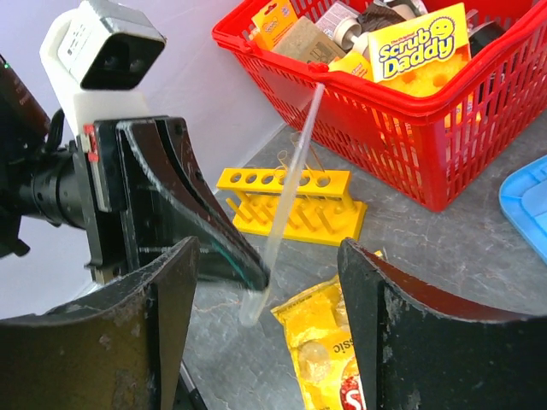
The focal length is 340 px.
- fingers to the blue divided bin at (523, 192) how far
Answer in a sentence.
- The fingertips are 43.1 cm from the blue divided bin.
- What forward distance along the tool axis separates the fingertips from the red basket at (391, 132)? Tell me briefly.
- 21.0 cm along the approach axis.
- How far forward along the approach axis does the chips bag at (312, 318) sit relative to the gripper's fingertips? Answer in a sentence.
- The chips bag is 8.2 cm ahead.
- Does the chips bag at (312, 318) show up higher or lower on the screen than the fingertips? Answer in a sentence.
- In the image, the chips bag at (312, 318) appears lower than the fingertips.
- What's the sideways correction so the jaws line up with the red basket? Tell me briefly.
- Close to 13.6 cm right.
